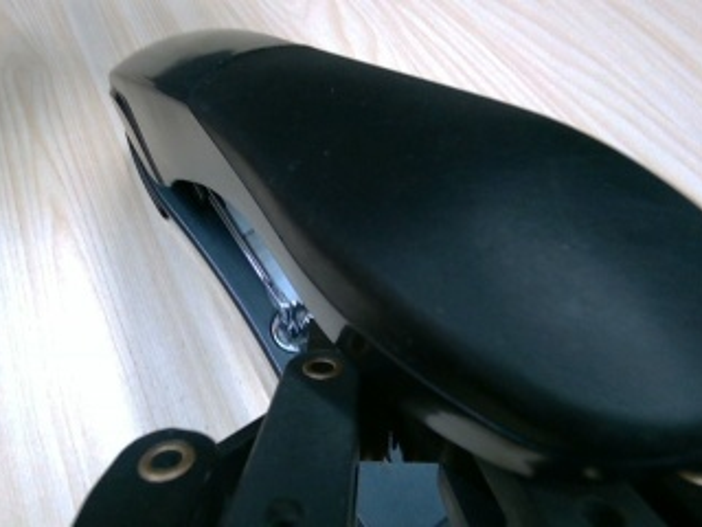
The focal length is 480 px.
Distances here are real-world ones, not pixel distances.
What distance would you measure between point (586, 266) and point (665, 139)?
0.246m

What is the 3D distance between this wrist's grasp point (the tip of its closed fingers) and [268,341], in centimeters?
8.4

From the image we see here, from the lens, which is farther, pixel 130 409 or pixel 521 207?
pixel 130 409

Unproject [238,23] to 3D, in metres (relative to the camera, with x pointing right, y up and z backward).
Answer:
(-0.068, 0.146, -0.286)

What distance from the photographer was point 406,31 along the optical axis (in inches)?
11.24

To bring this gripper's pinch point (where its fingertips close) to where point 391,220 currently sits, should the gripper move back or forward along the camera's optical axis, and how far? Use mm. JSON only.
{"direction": "back", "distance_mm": 39}

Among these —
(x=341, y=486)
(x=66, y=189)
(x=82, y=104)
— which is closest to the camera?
(x=341, y=486)

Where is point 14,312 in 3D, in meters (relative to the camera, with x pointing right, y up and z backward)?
(-0.146, -0.022, -0.201)

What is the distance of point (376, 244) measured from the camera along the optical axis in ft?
0.235

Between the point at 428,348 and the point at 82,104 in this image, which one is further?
the point at 82,104

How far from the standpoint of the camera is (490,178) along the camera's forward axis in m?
0.073

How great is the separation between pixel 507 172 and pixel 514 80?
0.749ft

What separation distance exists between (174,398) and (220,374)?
0.020m

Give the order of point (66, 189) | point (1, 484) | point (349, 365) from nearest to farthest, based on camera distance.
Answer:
point (349, 365), point (1, 484), point (66, 189)

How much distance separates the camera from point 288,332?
181mm

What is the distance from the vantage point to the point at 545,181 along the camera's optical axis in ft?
0.233

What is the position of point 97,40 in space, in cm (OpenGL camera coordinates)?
(-15.1, 13.3, -27.7)

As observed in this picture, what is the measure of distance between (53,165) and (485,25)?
257 mm

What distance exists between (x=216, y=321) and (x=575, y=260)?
167 mm

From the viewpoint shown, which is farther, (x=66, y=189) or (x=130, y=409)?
(x=66, y=189)

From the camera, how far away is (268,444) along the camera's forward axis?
0.061m

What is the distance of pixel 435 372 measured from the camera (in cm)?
6.3

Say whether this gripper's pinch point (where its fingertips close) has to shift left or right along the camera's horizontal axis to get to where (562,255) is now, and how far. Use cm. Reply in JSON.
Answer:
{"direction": "right", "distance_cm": 2.3}

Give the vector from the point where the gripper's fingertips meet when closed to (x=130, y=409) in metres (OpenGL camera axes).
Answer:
(-0.093, -0.052, -0.073)

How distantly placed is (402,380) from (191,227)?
0.520ft

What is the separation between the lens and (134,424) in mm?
183

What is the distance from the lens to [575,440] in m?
0.055
